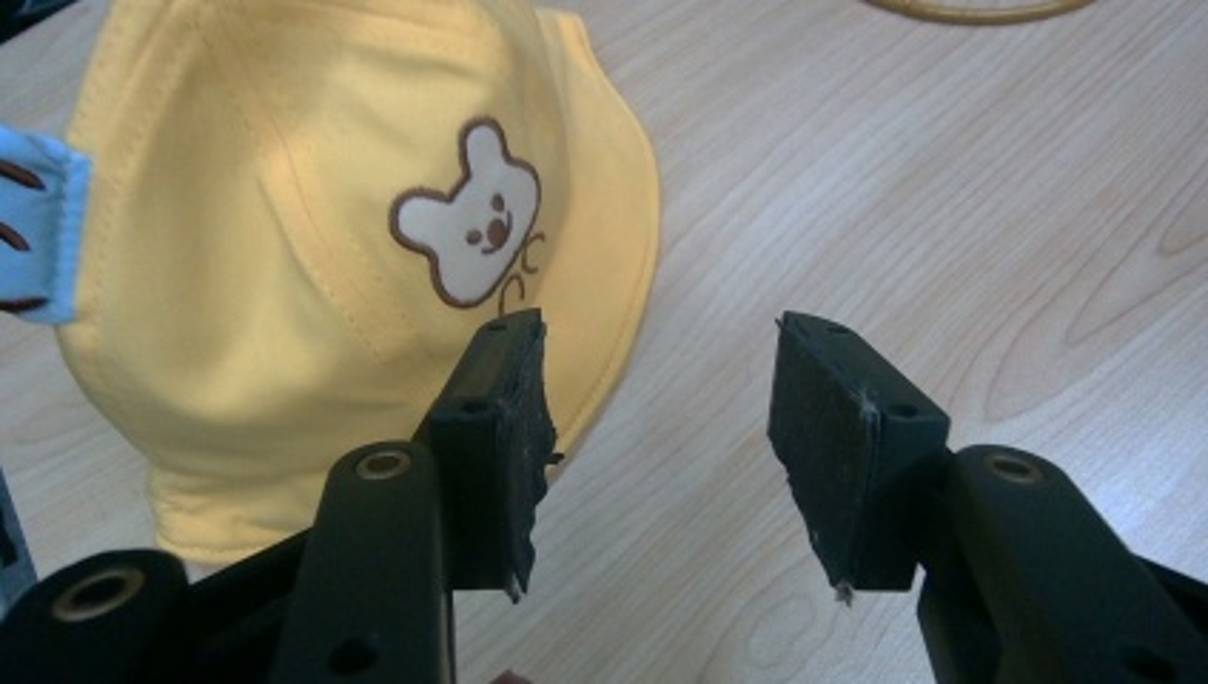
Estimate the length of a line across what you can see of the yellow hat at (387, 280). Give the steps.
Physical size ~ 16.3 cm
Edges: (78, 280), (651, 280)
Size in the image = 651 - 78 = 573 px
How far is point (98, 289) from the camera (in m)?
0.134
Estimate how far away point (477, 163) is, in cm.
15.7
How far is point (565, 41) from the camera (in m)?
0.255
